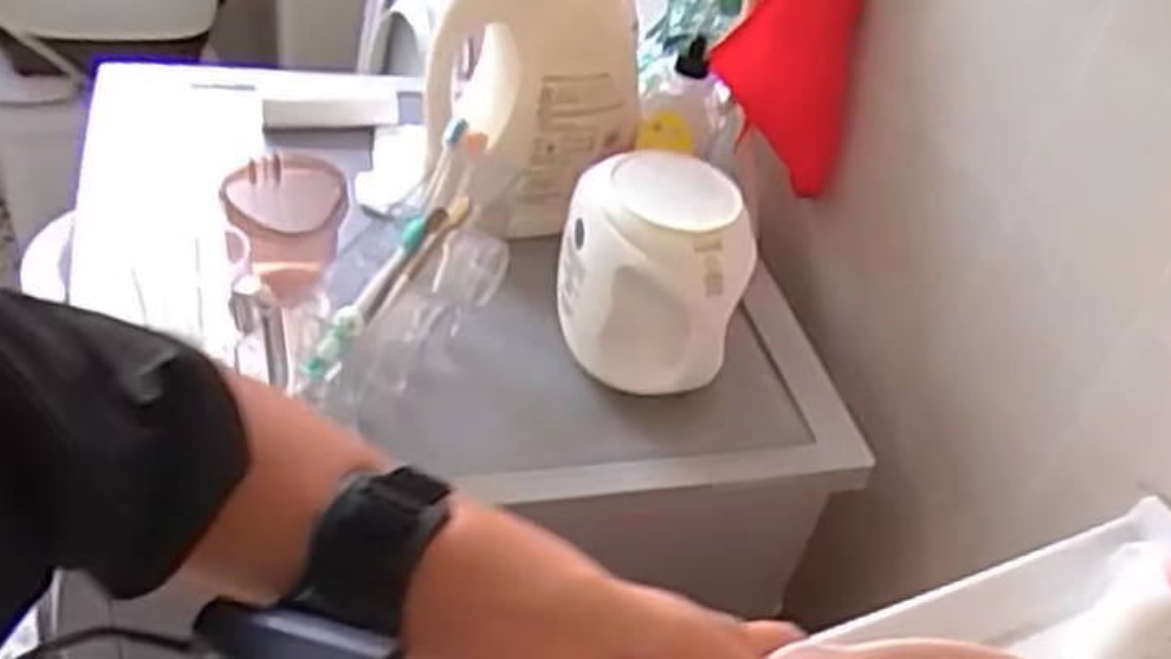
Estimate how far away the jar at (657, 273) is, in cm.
88.9
